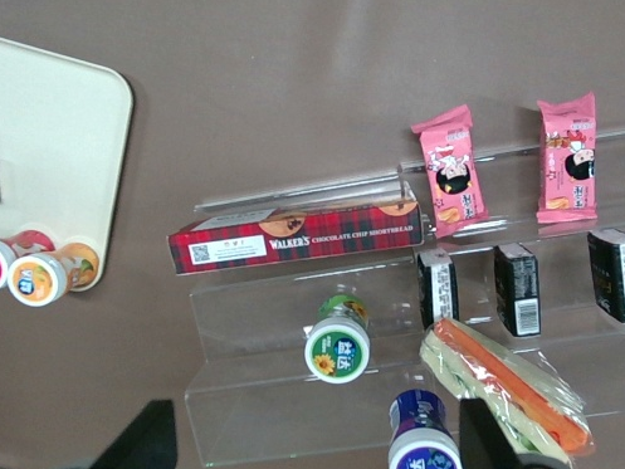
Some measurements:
Quick one, camera's view: which side of the blue-lidded jar located at (423,463) is farther from the gripper, left or right? -> right
Is 'go right' good advice for getting the gripper to the blue-lidded jar located at (423,463), judging by the camera view? -> yes
In pixel coordinates with the origin at the top-left and y increasing downward, which has the larger y value: the blue-lidded jar located at (423,463) or the green-lidded jar located at (338,347)? -> the blue-lidded jar
